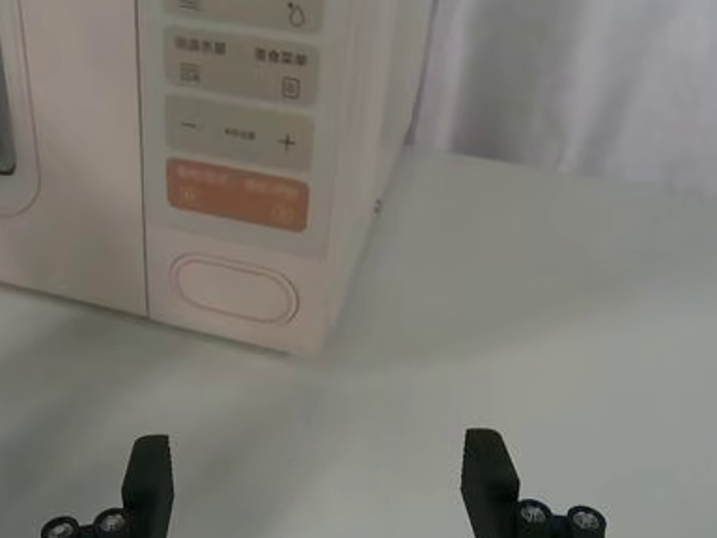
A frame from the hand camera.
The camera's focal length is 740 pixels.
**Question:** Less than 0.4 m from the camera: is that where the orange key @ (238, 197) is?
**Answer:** Yes.

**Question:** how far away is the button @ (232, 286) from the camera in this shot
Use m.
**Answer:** 0.313 m.

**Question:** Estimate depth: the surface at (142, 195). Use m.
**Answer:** I'd estimate 0.296 m.

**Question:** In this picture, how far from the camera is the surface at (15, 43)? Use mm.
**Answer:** Roughly 271 mm from the viewpoint.

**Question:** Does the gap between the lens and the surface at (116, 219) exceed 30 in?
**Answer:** No.

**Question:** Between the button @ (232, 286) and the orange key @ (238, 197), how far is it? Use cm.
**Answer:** It's about 4.5 cm.

